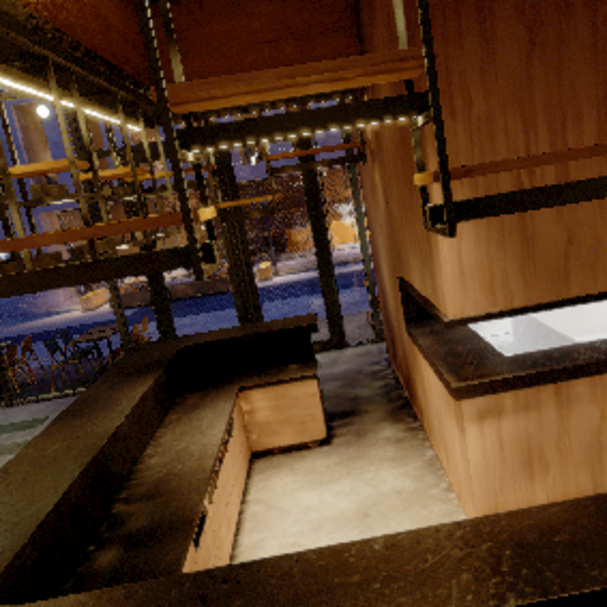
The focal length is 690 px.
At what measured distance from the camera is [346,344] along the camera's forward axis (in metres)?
11.2

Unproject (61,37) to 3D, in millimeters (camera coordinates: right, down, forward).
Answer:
(-1348, -1500, 4150)

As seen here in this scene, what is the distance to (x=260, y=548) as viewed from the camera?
527 centimetres

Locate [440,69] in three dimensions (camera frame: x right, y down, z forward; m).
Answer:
(0.85, -1.41, 4.16)

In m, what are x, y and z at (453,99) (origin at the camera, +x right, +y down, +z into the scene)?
(0.94, -1.24, 4.19)

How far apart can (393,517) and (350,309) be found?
1155cm

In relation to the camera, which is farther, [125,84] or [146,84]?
[146,84]

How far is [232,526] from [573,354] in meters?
2.89

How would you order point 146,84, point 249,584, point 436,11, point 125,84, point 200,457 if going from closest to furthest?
point 249,584 → point 436,11 → point 200,457 → point 125,84 → point 146,84

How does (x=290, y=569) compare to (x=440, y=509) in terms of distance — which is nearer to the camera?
(x=290, y=569)

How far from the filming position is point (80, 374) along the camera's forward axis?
1293cm

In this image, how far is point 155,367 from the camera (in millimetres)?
6660

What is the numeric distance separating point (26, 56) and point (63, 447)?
244 cm

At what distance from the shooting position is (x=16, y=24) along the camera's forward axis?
11.8 feet

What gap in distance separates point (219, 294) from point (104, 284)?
9.41m

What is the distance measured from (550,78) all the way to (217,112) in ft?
13.2

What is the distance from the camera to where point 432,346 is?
557cm

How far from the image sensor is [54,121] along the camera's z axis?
27311 mm

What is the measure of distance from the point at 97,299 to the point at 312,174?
17442 millimetres

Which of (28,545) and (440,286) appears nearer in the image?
(28,545)

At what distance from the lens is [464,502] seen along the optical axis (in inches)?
200

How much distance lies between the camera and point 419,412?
713 cm

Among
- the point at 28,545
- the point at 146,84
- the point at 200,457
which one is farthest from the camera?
the point at 146,84
